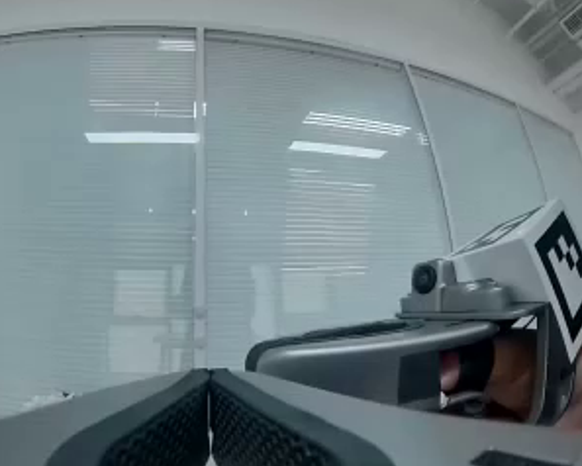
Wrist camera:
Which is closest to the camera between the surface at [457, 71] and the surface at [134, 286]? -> The surface at [134, 286]
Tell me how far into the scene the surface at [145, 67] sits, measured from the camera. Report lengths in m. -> 0.998 metres
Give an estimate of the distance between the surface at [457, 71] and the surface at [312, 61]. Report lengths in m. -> 0.993 metres
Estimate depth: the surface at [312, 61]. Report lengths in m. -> 1.269 metres
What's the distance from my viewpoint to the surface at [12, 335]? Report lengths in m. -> 0.651 metres
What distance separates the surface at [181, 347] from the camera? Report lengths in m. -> 0.842 metres
